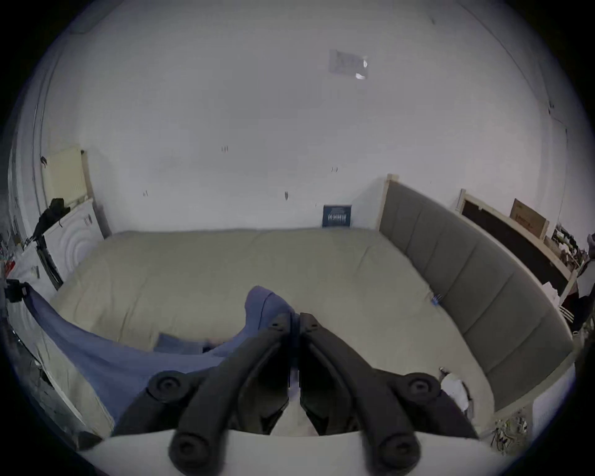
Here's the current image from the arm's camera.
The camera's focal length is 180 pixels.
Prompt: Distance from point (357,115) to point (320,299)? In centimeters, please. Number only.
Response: 93.9

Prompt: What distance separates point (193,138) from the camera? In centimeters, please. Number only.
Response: 76.9

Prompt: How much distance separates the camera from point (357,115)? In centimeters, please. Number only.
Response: 78.1

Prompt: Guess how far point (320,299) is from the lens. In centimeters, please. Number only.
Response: 56.2

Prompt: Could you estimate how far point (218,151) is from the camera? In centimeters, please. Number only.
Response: 82.6

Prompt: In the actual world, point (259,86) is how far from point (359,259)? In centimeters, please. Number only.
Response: 99.6

